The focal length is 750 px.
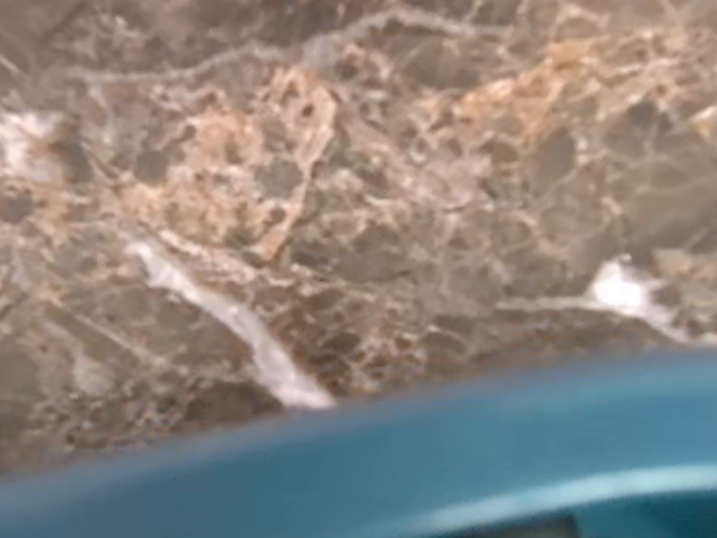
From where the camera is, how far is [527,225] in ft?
0.338

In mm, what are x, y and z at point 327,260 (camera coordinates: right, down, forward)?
(-5, -1, 100)

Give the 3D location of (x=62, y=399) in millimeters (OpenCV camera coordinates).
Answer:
(-39, 16, 94)

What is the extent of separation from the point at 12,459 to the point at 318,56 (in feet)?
0.208

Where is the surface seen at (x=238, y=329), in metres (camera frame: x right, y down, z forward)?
(-0.016, 0.008, 0.097)

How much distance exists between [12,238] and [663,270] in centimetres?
8.6

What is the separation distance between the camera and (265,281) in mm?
98

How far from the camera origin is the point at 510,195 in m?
0.103

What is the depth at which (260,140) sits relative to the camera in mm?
100

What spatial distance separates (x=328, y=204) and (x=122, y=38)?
0.110 ft

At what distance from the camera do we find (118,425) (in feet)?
0.310

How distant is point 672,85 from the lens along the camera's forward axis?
106mm

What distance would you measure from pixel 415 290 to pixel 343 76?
0.028m

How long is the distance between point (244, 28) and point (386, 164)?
0.025 metres

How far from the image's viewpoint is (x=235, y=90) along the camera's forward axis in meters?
0.100

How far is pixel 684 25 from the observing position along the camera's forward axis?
107mm

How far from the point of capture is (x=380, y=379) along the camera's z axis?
99 mm
